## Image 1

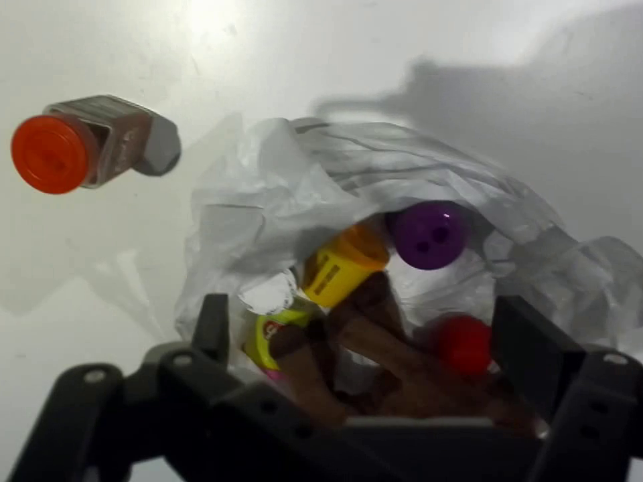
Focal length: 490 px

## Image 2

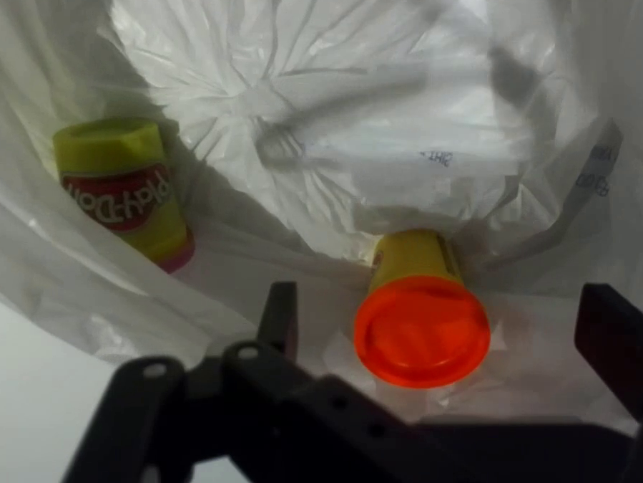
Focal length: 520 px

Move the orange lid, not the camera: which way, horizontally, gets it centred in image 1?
right
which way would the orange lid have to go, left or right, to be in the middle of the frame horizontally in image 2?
left
